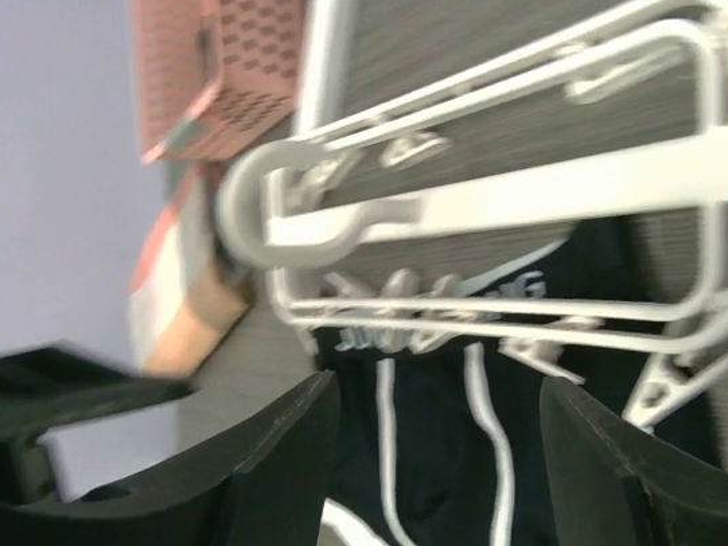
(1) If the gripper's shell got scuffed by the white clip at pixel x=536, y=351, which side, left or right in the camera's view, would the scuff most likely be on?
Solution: right
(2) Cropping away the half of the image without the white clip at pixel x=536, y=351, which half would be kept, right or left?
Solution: right
